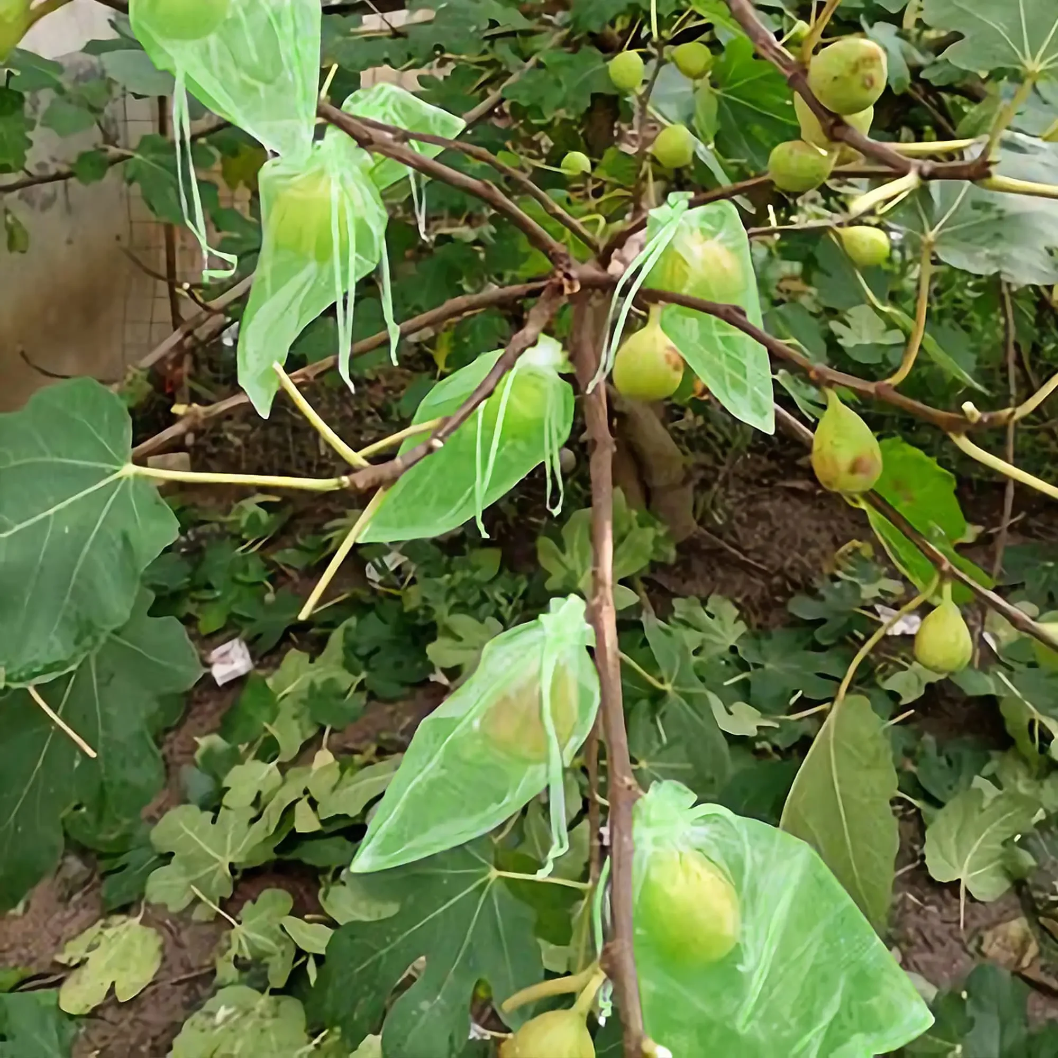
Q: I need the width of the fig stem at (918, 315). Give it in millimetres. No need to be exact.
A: 6 mm.
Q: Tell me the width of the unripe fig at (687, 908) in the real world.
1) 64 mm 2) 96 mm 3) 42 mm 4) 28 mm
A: 3
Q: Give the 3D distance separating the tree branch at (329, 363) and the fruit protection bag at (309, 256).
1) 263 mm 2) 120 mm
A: 1
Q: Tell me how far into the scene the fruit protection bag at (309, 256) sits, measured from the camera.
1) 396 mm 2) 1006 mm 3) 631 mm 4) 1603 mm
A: 3
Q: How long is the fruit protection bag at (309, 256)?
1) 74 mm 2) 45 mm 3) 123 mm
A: 3
